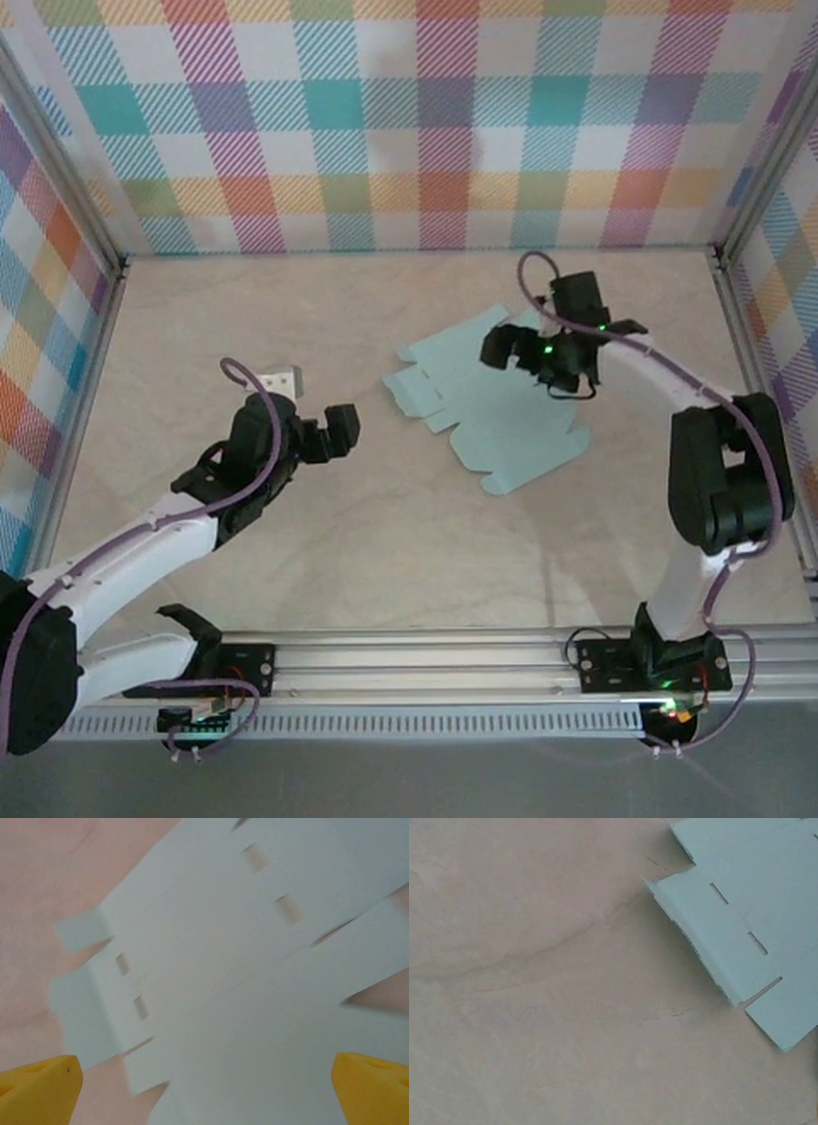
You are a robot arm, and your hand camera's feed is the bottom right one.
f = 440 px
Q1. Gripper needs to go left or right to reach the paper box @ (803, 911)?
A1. Easy: right.

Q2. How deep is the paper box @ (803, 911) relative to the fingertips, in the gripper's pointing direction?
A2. 24.9 cm along the approach axis.

